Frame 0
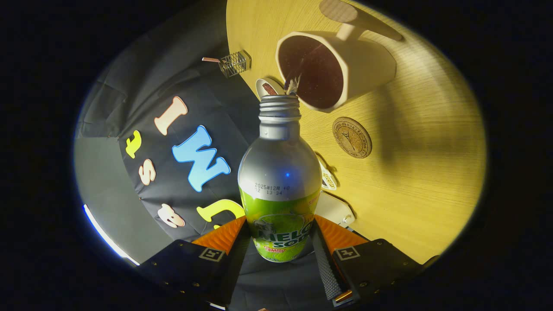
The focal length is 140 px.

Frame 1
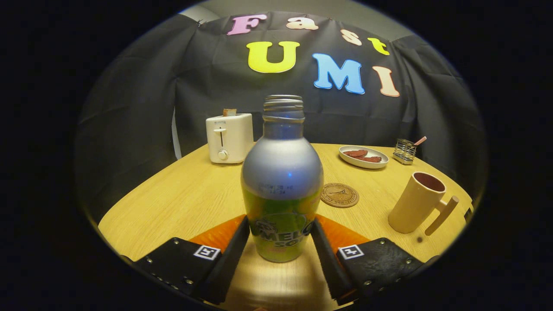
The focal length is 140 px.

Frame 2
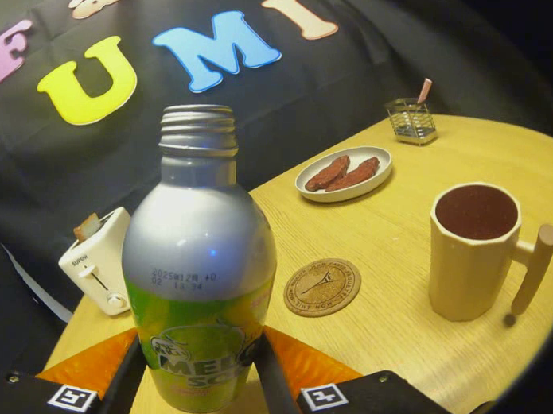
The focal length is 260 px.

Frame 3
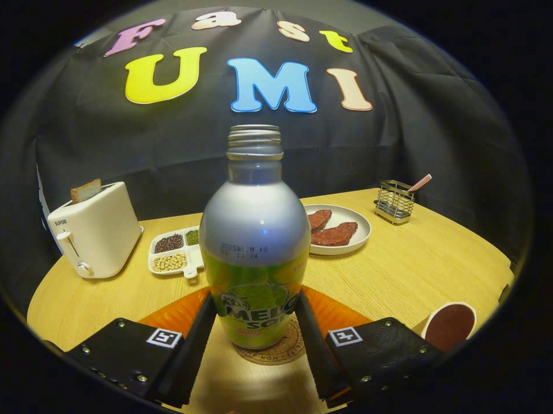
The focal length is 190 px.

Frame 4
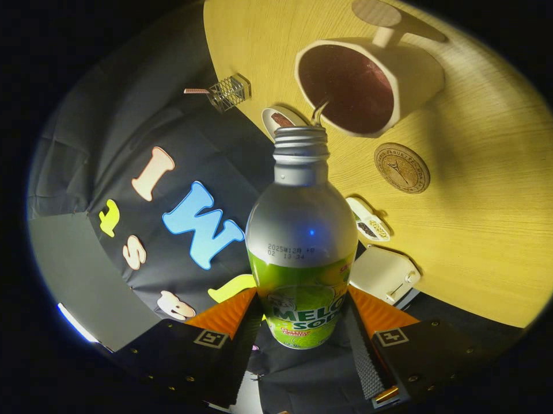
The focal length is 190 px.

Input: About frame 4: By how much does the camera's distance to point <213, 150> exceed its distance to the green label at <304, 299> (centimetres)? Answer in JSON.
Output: {"result_cm": 64.5}
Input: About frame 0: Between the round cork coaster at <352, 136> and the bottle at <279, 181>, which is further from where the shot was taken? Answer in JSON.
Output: {"result": "round cork coaster"}
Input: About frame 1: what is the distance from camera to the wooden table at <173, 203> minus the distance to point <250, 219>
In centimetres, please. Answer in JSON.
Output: {"result_cm": 11.1}
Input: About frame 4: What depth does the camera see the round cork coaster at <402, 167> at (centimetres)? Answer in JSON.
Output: {"result_cm": 24.3}
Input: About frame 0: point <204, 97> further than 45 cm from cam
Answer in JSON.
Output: {"result": true}
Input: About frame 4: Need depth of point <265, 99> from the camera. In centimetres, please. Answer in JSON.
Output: {"result_cm": 41.2}
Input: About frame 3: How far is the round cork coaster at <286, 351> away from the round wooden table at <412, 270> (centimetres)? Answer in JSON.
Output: {"result_cm": 26.0}
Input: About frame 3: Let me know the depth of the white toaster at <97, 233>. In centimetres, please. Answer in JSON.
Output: {"result_cm": 18.5}
